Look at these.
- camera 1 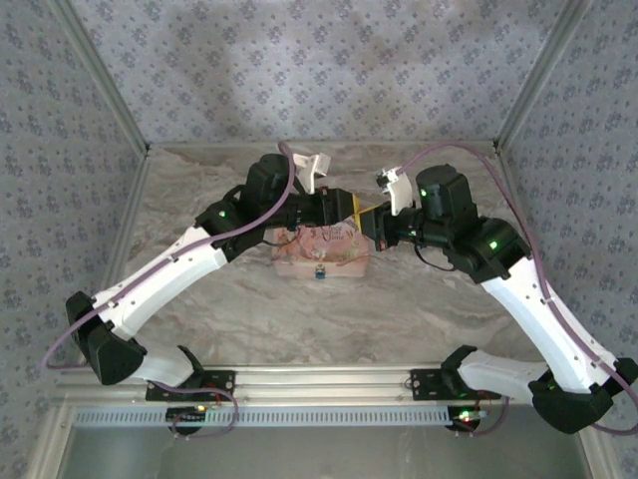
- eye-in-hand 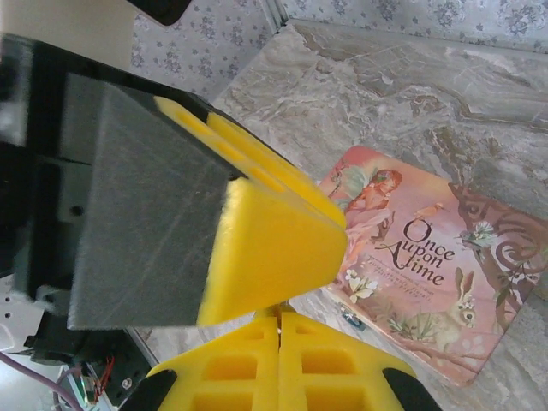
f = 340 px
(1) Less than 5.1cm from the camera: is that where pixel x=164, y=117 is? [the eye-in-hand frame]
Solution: no
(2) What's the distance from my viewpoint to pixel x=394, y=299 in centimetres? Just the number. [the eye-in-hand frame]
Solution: 33.3
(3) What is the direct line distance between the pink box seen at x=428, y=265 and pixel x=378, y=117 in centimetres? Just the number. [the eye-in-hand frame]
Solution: 31.1
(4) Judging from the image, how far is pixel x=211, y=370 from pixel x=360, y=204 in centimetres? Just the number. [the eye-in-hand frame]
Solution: 34.9
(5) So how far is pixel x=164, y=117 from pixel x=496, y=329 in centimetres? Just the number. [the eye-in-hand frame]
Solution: 33.1
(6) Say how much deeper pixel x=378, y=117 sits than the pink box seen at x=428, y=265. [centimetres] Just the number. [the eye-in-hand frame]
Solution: 22.8
